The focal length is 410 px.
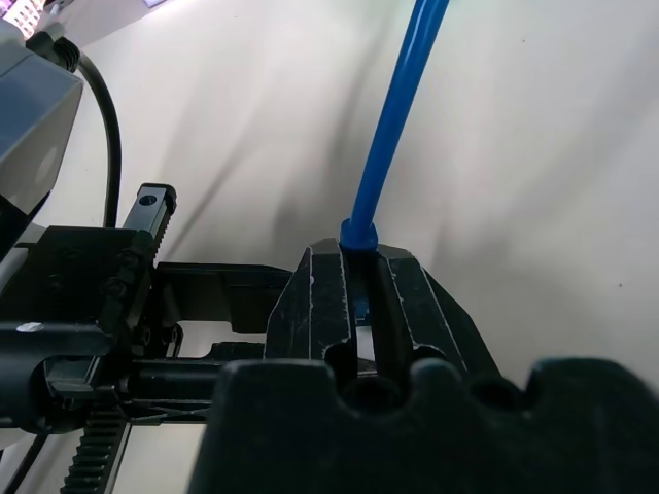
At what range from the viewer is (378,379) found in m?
0.061

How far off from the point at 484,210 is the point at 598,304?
40 millimetres

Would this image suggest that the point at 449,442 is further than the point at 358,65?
No

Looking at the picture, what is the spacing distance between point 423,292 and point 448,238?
0.151 feet

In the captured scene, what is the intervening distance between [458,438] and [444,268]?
0.073 meters

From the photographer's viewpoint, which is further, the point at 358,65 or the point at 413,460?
the point at 358,65

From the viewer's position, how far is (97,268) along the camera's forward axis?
10.6 cm

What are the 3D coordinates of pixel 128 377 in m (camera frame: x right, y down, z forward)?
(-0.049, 0.033, 0.101)

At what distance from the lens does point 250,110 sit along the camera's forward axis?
224 millimetres

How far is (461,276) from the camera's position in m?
0.115

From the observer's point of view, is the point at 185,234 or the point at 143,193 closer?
the point at 143,193

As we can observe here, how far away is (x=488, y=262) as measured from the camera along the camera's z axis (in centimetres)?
11.4

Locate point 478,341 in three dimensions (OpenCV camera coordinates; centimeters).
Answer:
(2.7, 1.7, 7.1)

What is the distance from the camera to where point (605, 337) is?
9.4 cm

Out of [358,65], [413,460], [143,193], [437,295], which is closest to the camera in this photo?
[413,460]

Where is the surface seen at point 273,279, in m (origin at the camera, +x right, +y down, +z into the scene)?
(-0.017, 0.011, 0.136)

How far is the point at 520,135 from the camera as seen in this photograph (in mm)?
129

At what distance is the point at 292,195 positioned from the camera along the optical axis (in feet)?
0.583

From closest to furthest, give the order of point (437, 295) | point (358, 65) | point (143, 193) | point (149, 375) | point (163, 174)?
point (437, 295), point (149, 375), point (143, 193), point (358, 65), point (163, 174)

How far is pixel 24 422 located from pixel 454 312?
98mm

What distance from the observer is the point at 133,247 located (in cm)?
11.5

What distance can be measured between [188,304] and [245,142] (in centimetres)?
10.5

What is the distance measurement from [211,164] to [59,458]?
161 mm
